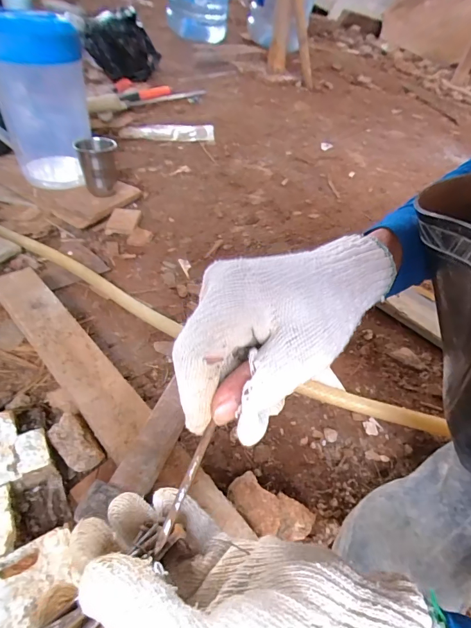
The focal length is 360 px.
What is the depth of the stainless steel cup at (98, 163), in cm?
71.8
